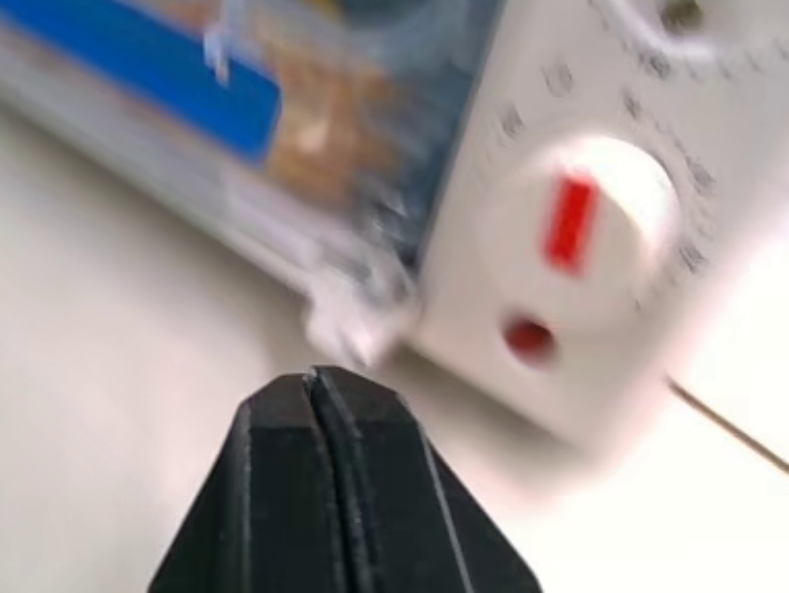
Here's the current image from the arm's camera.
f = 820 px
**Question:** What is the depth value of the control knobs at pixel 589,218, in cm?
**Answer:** 16.5 cm.

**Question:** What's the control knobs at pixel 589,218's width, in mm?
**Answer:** 41 mm.

